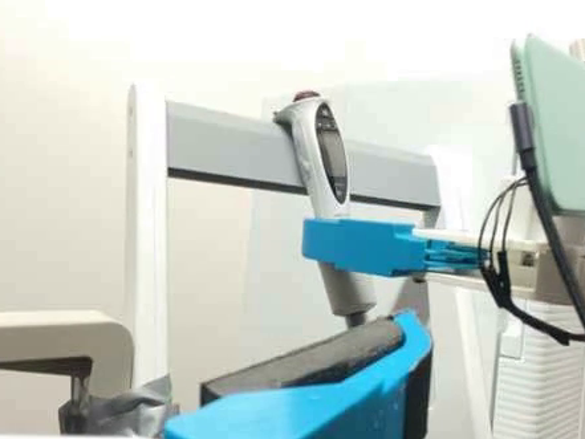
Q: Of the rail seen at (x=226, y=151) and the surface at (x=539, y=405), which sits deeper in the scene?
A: The surface at (x=539, y=405)
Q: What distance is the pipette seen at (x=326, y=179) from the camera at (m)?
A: 0.436 m
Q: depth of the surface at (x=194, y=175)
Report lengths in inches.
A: 16.4 in
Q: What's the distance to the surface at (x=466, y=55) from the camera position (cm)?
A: 92.8 cm
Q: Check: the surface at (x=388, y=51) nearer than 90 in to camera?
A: Yes
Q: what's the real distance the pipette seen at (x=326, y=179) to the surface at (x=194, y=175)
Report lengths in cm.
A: 9.6 cm
